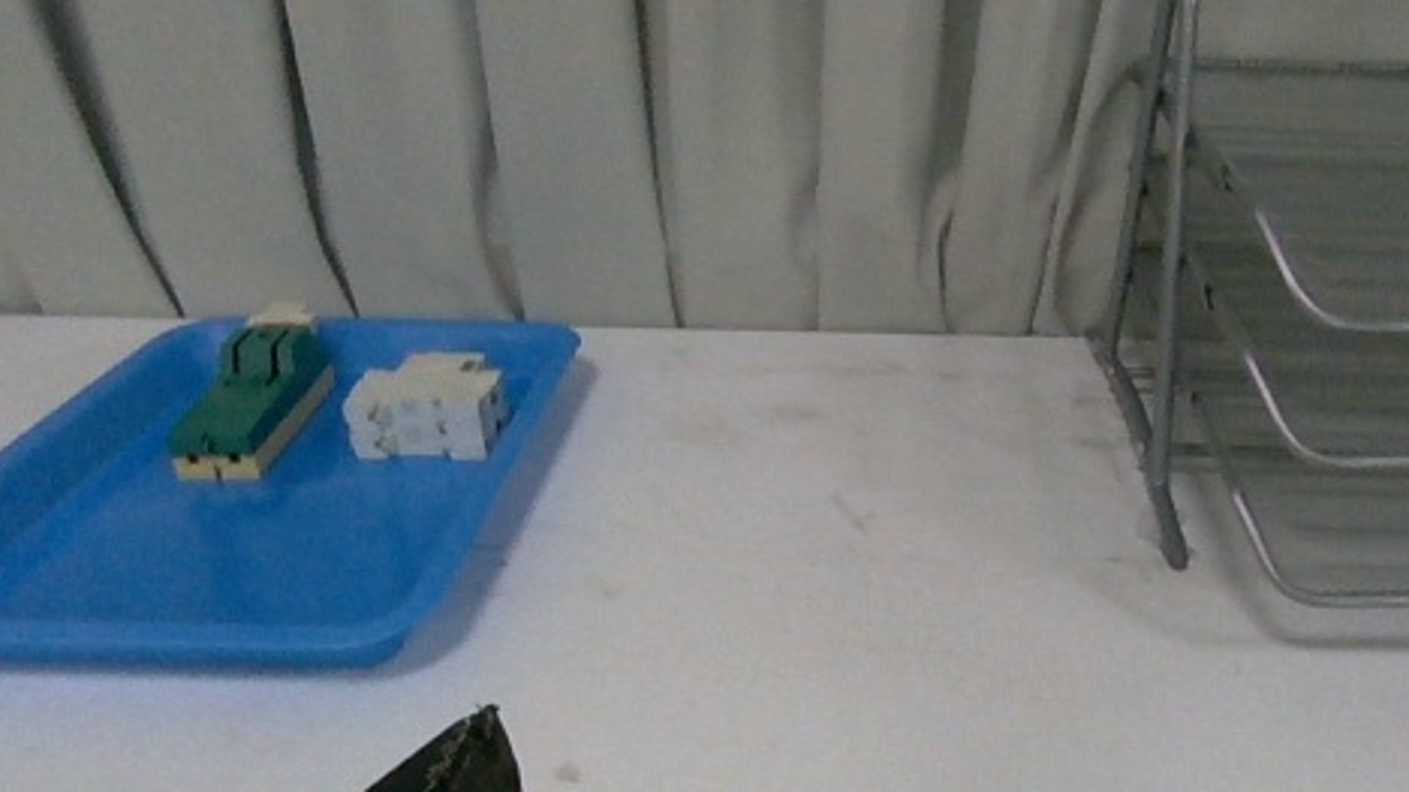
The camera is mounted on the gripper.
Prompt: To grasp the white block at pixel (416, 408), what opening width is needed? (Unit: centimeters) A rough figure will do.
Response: 8 cm

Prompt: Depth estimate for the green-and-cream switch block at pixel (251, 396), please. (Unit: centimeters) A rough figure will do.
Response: 66 cm

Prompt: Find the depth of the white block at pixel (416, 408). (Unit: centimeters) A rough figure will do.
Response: 64 cm

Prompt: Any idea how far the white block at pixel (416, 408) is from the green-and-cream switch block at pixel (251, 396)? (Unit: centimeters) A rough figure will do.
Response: 10 cm

